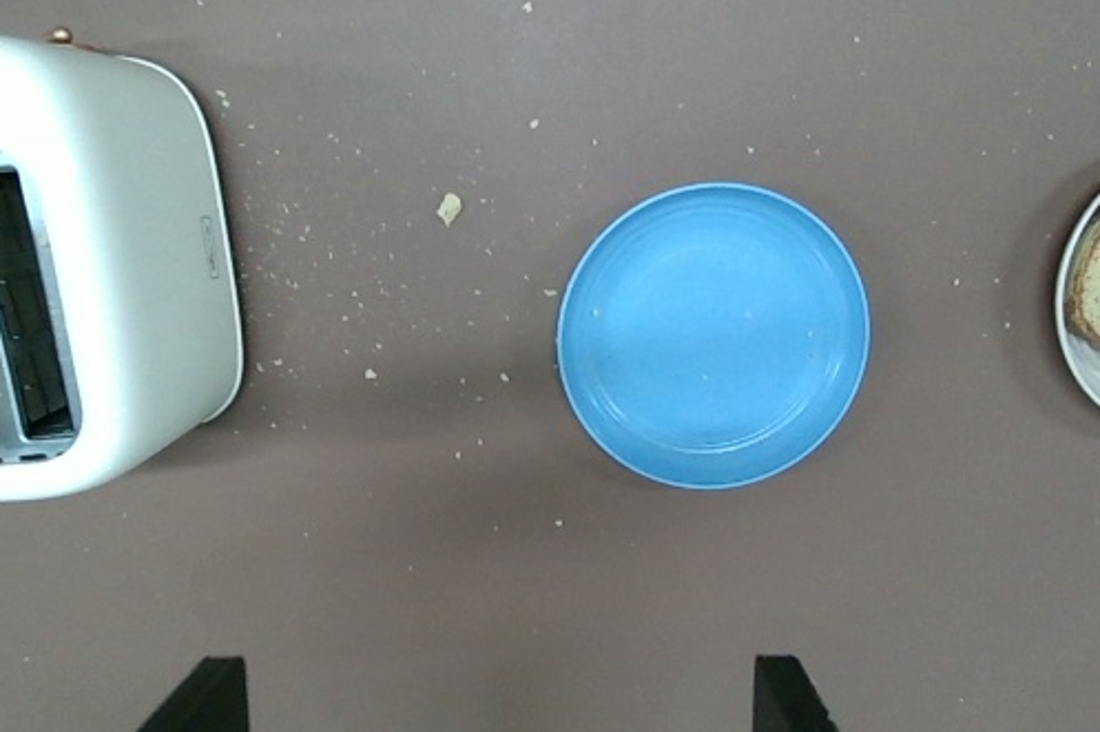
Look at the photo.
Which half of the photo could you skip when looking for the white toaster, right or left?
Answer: right
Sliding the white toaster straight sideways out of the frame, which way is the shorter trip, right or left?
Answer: left
